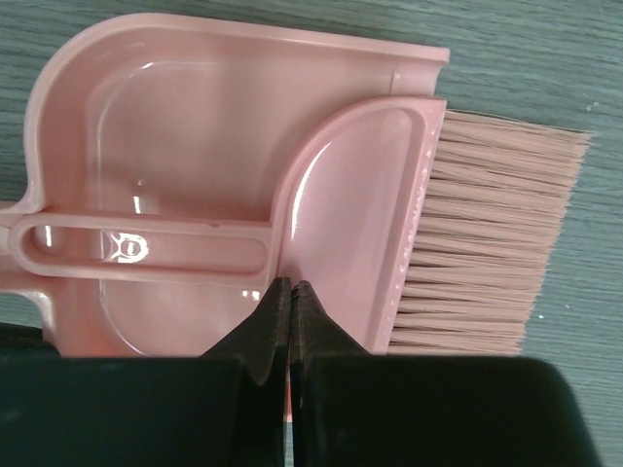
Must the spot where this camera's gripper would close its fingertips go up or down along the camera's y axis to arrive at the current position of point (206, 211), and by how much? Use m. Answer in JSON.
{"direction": "up", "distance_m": 0.028}

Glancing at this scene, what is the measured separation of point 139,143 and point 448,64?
0.110 meters

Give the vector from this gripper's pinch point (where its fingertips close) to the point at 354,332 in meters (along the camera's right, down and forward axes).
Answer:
(0.024, 0.018, 0.012)

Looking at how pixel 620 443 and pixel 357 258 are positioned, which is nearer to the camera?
pixel 357 258

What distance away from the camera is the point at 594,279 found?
6.99 inches

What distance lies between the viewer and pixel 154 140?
5.58 inches

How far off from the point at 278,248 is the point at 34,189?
0.251 ft

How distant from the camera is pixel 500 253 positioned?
17.0cm

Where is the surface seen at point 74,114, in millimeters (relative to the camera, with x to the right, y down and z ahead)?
(-74, -37, 128)

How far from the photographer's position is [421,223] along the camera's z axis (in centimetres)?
16.4

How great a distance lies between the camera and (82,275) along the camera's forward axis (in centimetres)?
13.0

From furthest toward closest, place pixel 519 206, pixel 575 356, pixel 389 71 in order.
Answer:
pixel 575 356 → pixel 519 206 → pixel 389 71

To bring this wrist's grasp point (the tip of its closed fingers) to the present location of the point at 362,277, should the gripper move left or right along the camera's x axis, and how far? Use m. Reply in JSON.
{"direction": "right", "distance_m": 0.026}

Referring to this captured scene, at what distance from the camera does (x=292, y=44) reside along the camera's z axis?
134mm

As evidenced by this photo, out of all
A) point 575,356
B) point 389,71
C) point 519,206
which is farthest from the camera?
point 575,356

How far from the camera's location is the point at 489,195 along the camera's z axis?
163mm

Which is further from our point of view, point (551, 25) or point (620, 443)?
point (620, 443)

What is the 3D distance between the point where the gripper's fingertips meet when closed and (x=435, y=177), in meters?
0.069

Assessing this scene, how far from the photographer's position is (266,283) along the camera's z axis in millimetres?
144

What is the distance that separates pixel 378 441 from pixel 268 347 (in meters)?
0.057

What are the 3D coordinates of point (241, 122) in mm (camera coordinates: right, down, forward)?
(-24, -38, 144)

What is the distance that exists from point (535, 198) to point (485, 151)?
29 mm

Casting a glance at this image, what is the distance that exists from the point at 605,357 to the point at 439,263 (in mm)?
93

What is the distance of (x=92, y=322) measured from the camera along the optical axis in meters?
0.143

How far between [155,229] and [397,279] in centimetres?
8.7

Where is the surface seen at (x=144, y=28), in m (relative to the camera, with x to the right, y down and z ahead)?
(-0.050, -0.061, 0.124)

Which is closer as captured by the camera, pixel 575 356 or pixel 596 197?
pixel 596 197
